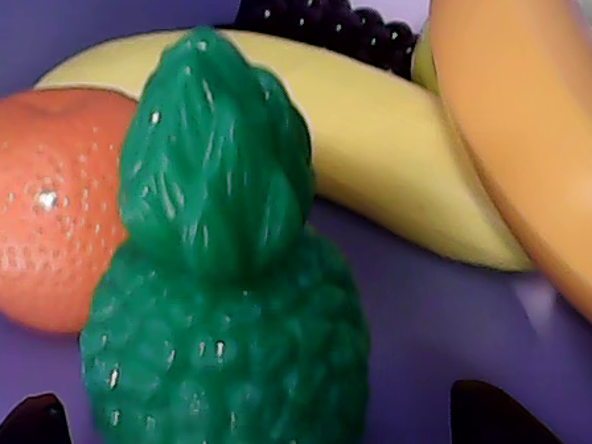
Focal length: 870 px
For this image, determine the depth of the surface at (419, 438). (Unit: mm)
161mm

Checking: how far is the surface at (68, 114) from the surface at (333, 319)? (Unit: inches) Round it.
3in

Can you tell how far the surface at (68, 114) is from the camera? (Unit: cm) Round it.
17cm

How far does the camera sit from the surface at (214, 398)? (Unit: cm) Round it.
11cm

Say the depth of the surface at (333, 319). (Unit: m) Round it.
0.12m

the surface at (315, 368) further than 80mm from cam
yes

